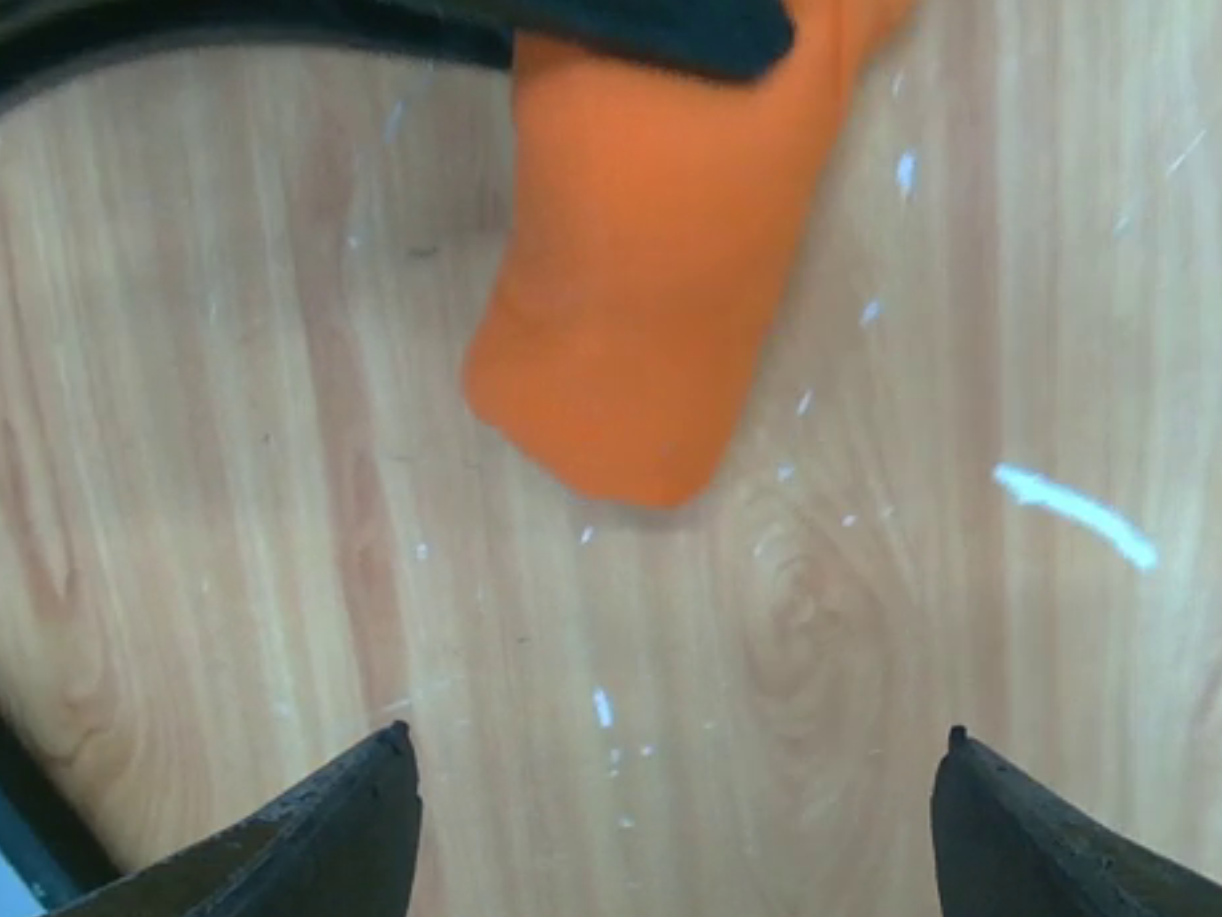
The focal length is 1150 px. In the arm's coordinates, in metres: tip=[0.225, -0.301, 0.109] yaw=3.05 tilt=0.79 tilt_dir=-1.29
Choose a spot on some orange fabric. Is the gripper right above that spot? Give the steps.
Orange fabric: at (670, 160)
Spot straight below the gripper: (832, 639)
Offset right in the picture ≈ -0.020 m
Offset up in the picture ≈ 0.085 m
Picture right, in the arm's axes = (cos(yaw), sin(yaw)) = (cos(3.05), sin(3.05)) = (-0.996, 0.091)
Picture up, in the arm's axes = (-sin(yaw), cos(yaw)) = (-0.091, -0.996)
Move = offset right × picture right + offset up × picture up = -0.020 × (-0.996, 0.091) + 0.085 × (-0.091, -0.996) = (0.012, -0.086) m
Target = tip + move = (0.225, -0.301) + (0.012, -0.086) = (0.237, -0.387) m
Distance to move = √(0.012² + (-0.086)²) = 0.087 m
Lined up (within 0.02 m)? 0.087 ≥ 0.02, so no
